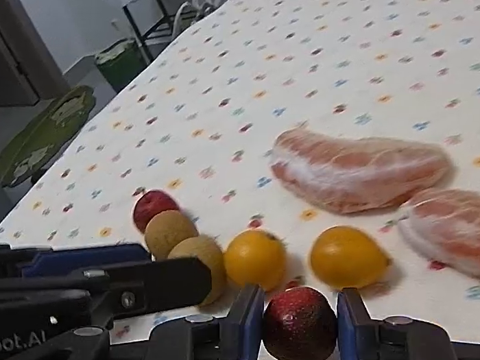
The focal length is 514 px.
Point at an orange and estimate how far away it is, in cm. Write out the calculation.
Location: (256, 259)
Edge pixels: (223, 253), (286, 265)
Apparent span = sqrt((286 - 223)^2 + (265 - 253)^2) = 64 px
Actual span: about 2.5 cm
Distance from the camera = focal length * actual span / apparent span = 514 * 2.5 / 64 = 20.1 cm
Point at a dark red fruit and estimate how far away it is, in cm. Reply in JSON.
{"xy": [300, 326], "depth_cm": 12.3}
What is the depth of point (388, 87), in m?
0.286
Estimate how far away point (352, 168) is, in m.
0.211
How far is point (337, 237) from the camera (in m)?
0.187
